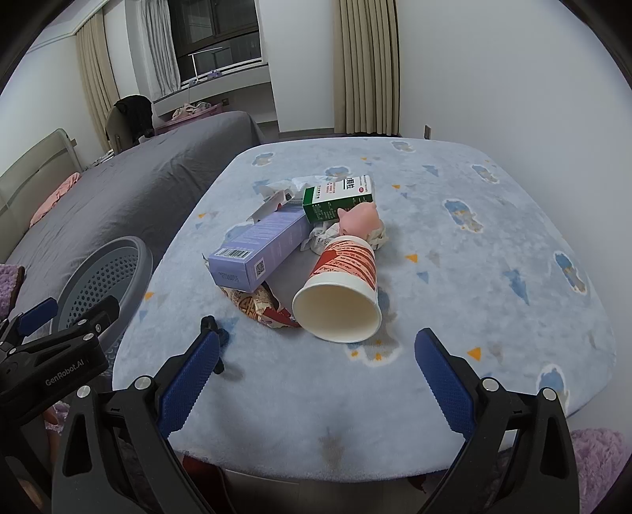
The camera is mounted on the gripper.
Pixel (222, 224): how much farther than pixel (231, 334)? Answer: 5.1in
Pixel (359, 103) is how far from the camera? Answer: 62.8in
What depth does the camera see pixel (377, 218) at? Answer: 9.1in
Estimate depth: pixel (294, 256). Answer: 11.5in
